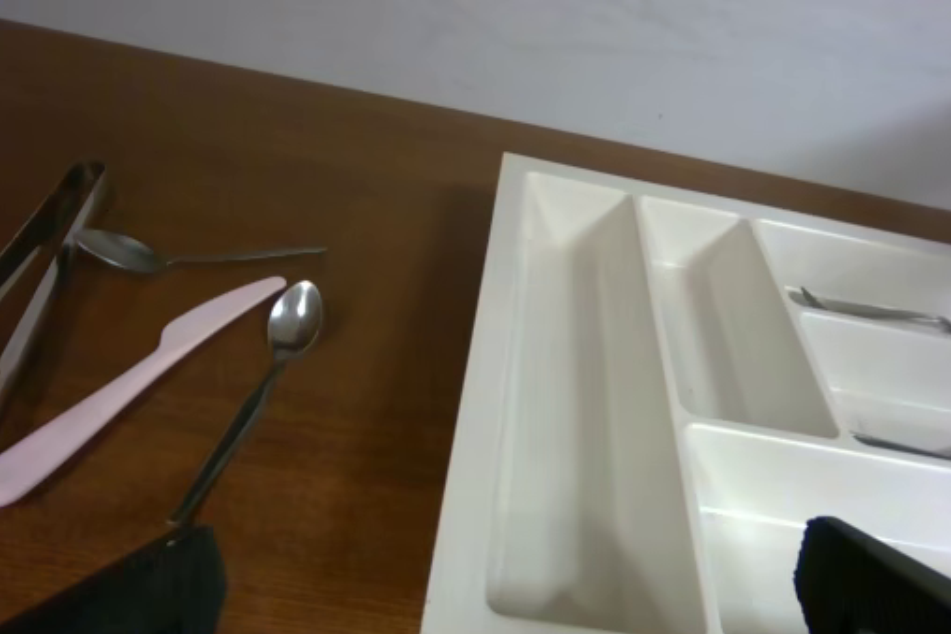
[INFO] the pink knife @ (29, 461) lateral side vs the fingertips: Left
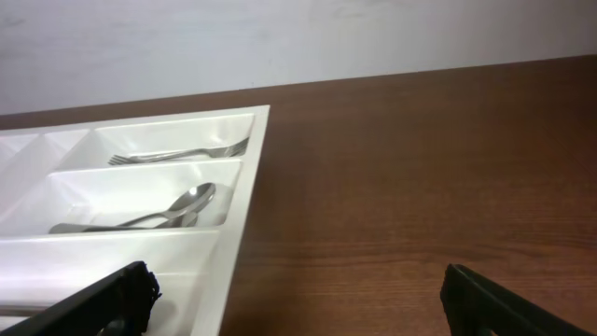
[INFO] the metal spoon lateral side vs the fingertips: Left
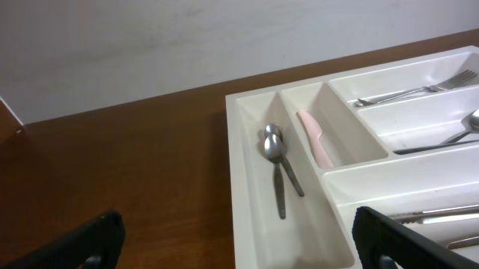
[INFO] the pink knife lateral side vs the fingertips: Right
